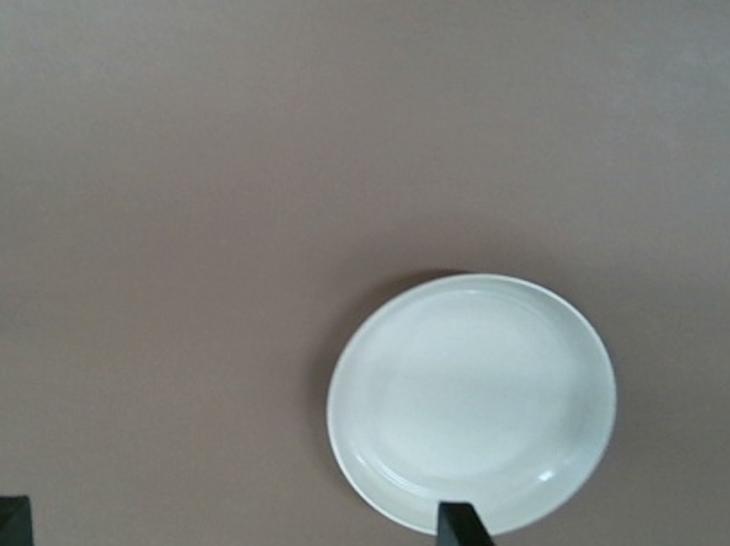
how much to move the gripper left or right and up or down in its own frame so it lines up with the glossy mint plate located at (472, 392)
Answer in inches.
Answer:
right: 5.8 and down: 2.7
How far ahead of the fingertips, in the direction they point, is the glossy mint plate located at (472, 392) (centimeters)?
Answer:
32.1
